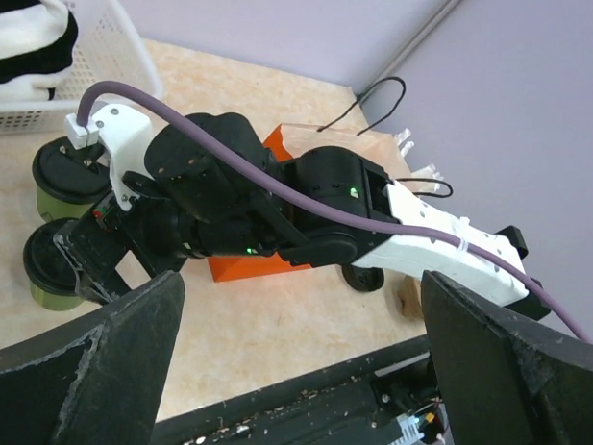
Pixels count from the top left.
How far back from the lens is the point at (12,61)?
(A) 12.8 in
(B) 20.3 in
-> B
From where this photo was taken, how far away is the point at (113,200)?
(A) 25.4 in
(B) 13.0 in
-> B
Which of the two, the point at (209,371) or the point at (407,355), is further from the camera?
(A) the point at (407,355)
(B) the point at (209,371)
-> A
